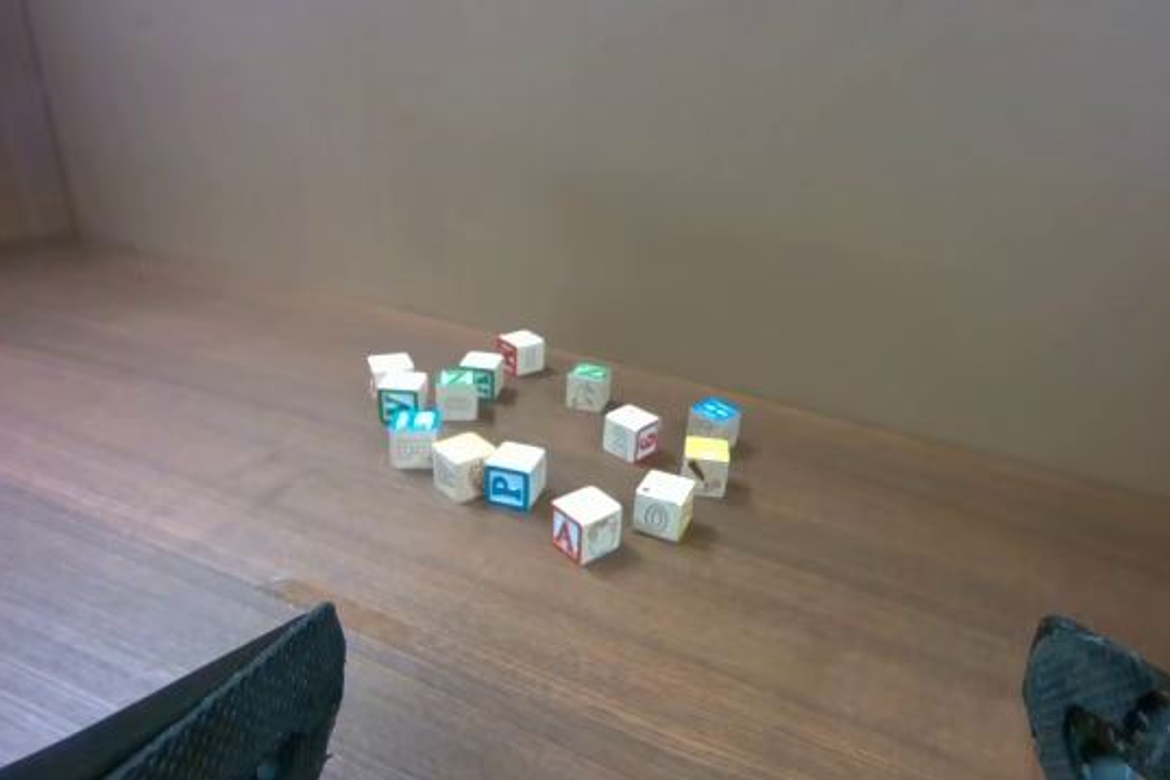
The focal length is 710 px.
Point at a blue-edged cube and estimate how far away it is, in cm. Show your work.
Location: (415, 428)
Edge pixels: (415, 410), (415, 467)
Size in pixels = 467 - 410 = 57 px
True size ~ 3.8 cm
Depth = focal length * true size / size in pixels = 710 * 3.8 / 57 = 47.3 cm
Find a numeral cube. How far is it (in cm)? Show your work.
Location: (585, 510)
Edge pixels: (588, 486), (588, 561)
Size in pixels = 561 - 486 = 75 px
True size ~ 4.2 cm
Depth = focal length * true size / size in pixels = 710 * 4.2 / 75 = 39.8 cm
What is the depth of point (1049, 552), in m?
0.468
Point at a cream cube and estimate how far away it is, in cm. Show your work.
Location: (665, 489)
Edge pixels: (656, 535), (670, 475)
Size in pixels = sqrt((670 - 656)**2 + (535 - 475)**2) = 62 px
True size ~ 3.7 cm
Depth = focal length * true size / size in pixels = 710 * 3.7 / 62 = 42.4 cm
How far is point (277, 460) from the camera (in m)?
0.463
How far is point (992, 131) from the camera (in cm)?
51.7
